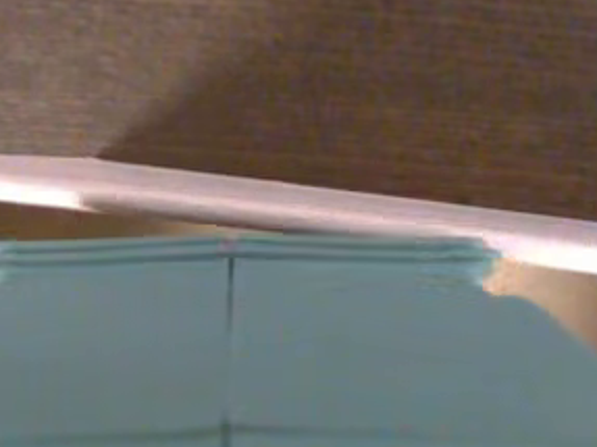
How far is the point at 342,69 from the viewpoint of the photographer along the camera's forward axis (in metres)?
0.166

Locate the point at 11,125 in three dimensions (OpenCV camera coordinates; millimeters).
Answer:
(-75, -26, 169)

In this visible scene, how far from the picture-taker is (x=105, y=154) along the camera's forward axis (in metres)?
0.169

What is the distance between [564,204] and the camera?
16.7 centimetres

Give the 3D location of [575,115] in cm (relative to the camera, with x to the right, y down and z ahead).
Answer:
(6.3, -2.5, 16.6)

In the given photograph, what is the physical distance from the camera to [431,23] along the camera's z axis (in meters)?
0.165

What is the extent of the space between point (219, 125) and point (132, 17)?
35mm

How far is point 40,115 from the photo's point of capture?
0.553 feet

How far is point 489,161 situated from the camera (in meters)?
0.167

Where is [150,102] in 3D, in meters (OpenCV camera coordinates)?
(-0.037, -0.030, 0.168)

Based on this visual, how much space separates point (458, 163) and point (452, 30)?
0.101 ft

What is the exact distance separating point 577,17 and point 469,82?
2.7cm

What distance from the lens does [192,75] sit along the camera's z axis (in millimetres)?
167

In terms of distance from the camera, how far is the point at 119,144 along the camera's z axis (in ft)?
0.552

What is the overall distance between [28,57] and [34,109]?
0.013 metres

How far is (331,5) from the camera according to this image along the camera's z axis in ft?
0.542
